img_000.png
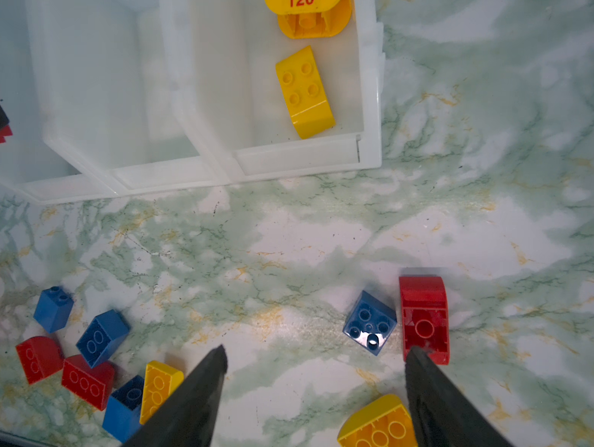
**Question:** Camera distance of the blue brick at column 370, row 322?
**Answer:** 20.0 cm

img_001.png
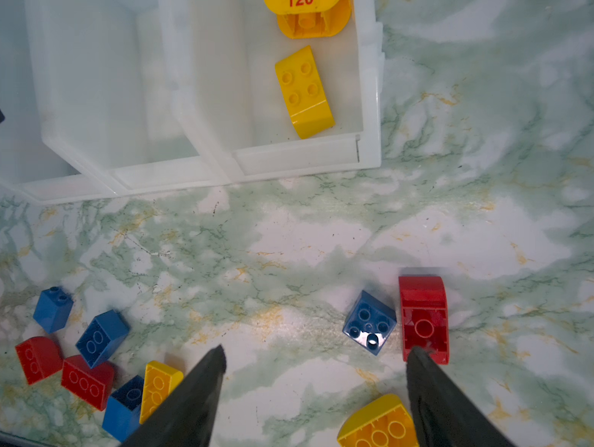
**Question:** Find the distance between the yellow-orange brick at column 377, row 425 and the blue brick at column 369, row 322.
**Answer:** 7.8 cm

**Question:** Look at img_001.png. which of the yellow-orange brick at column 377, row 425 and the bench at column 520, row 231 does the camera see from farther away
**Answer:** the yellow-orange brick

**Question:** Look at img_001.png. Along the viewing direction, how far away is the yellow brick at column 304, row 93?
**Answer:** 19.6 cm

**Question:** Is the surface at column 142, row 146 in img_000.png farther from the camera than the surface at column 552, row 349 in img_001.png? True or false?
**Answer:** true

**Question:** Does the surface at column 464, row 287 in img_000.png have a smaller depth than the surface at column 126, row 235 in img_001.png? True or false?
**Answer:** true

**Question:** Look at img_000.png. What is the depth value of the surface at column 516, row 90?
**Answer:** 17.0 cm

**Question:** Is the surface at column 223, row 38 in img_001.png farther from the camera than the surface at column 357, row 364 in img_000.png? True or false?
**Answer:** false

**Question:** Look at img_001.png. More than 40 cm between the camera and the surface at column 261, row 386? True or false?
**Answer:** false

